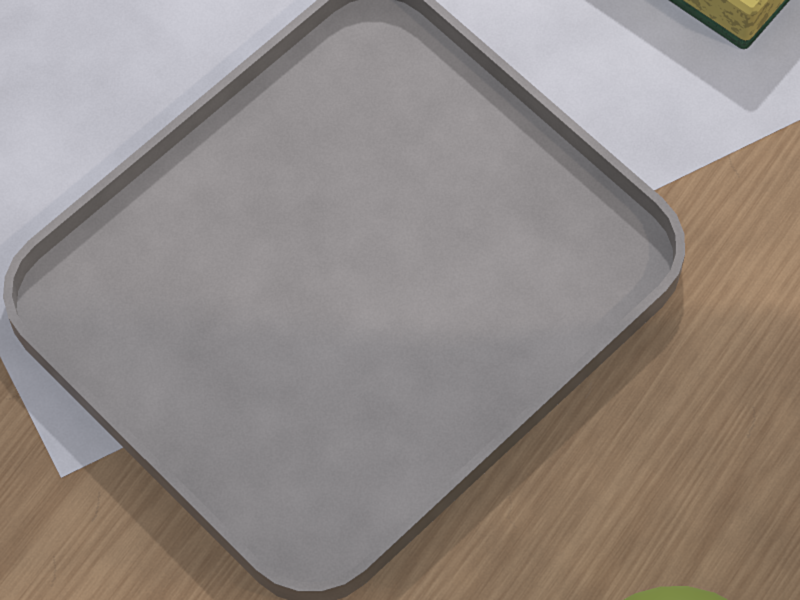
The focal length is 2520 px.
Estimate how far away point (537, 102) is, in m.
0.96
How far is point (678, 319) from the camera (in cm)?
93.9
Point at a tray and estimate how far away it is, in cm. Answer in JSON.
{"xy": [343, 287], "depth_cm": 94.2}
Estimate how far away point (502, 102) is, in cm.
97.5
